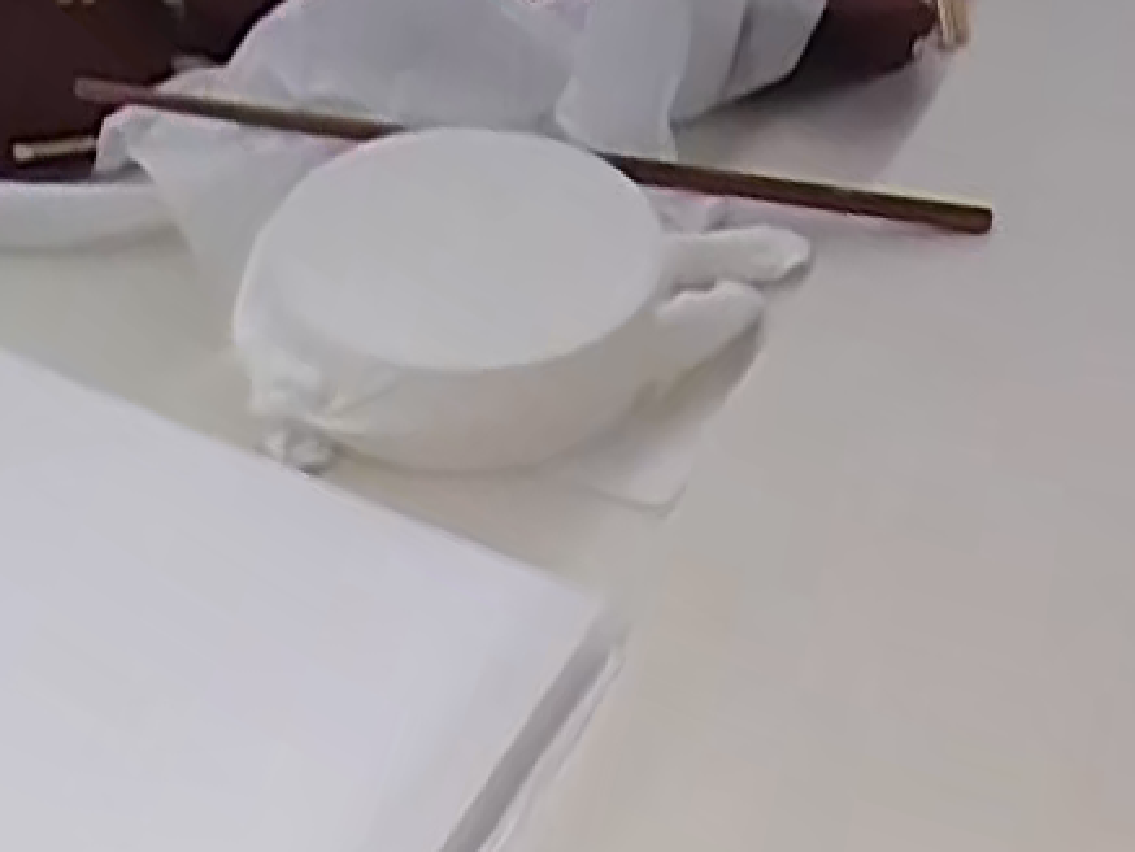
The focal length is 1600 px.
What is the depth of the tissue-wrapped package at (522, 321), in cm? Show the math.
Opposite edges: (247, 257), (811, 253)
Physical size ≈ 14.2 cm
Size in pixels = √((811 − 247)² + (257 − 253)²) = 564 px
Distance = focal length × physical size ÷ size in pixels = 1600 × 14.2 ÷ 564 = 40.3 cm
